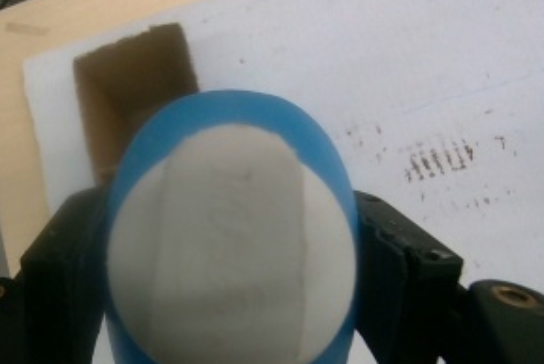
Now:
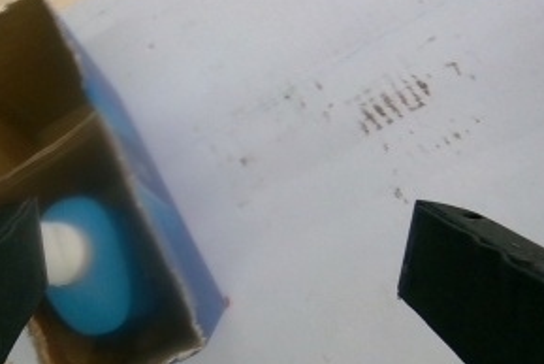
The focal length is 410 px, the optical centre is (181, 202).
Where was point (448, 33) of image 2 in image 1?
[505, 109]
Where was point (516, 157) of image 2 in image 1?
[533, 231]
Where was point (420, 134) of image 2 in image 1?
[455, 192]
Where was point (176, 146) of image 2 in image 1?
hidden
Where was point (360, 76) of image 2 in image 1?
[417, 130]
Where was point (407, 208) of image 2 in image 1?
hidden
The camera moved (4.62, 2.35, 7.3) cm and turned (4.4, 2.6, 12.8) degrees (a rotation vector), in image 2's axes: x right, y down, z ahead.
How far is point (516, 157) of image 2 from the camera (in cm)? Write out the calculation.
In image 1: (533, 231)
Lens distortion: small
With the camera's turn undone = (533, 231) rotated by (-4.4, -2.6, -12.8) degrees = (504, 187)
Disparity in y = 187 - 157 = 30 px
Pixels from centre = 187 - 202 = -15 px
Depth = (focal length * move down - pixels from centre * move ahead) / disparity = (410 * 2.35 - (-15) * 7.3) / 30 = (963.5 - (-109.5)) / 30 = 1073 / 30 = 35.8 cm
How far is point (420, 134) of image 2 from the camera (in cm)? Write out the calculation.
In image 1: (455, 192)
Lens distortion: small
With the camera's turn undone = (455, 192) rotated by (-4.4, -2.6, -12.8) degrees = (423, 167)
Disparity in y = 167 - 134 = 33 px
Pixels from centre = 167 - 202 = -35 px
Depth = (focal length * move down - pixels from centre * move ahead) / disparity = (410 * 2.35 - (-35) * 7.3) / 33 = (963.5 - (-255.5)) / 33 = 1219 / 33 = 36.9 cm
